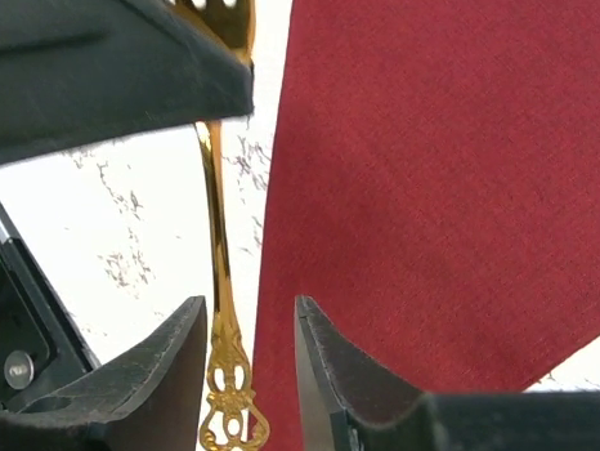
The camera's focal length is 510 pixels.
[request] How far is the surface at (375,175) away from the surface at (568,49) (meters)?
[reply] Approx. 0.125 m
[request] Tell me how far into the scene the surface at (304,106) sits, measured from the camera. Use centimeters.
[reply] Approx. 33.5 cm
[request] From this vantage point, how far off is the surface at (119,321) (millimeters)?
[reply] Approx. 367 mm
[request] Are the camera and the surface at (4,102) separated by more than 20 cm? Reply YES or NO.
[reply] NO
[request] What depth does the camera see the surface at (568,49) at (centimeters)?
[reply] Approx. 29.0 cm
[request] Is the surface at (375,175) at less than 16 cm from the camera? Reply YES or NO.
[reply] NO
